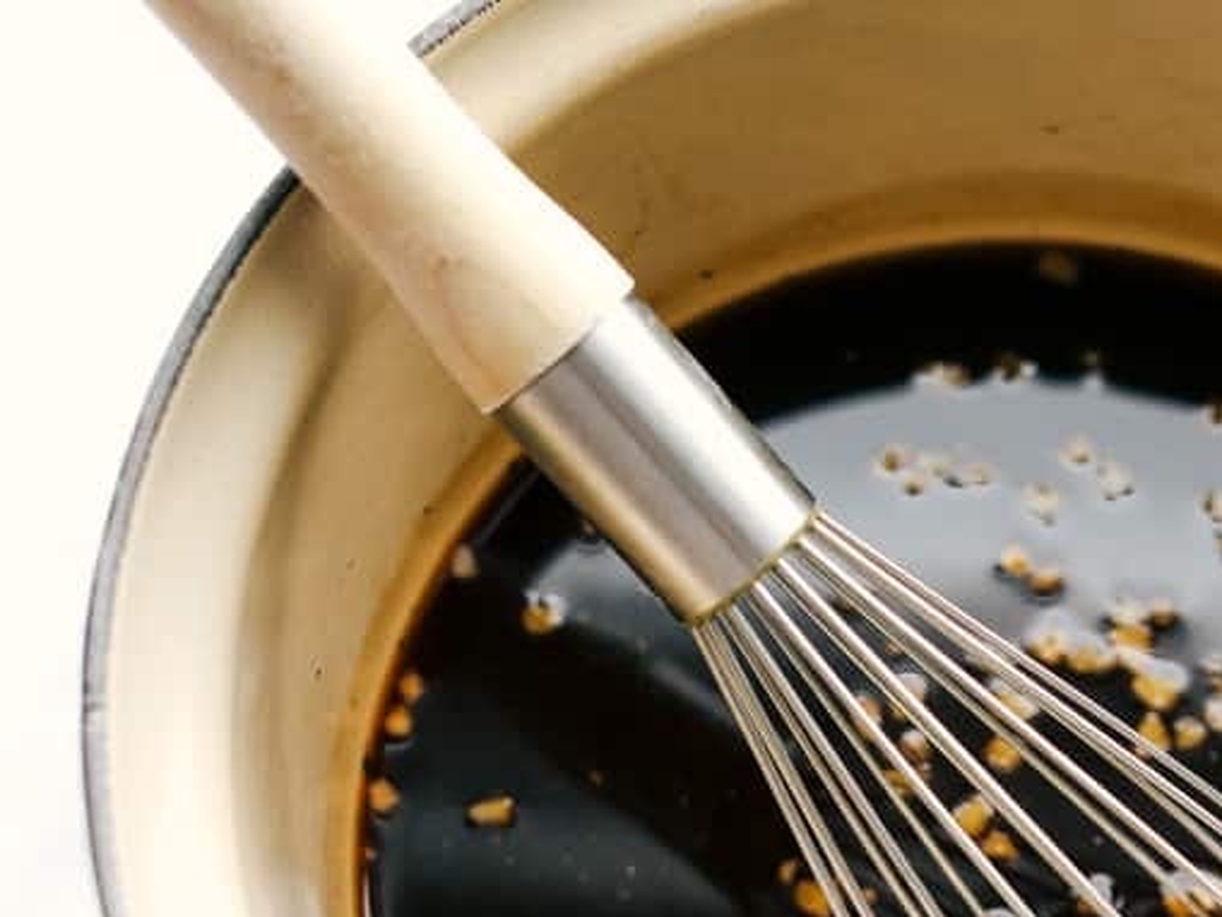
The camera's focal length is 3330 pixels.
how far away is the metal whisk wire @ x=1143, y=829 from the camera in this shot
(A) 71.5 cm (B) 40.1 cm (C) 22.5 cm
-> B
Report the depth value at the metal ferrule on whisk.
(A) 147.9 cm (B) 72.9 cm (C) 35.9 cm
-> C
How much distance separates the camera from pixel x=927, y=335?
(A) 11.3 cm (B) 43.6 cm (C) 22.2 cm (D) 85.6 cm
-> B
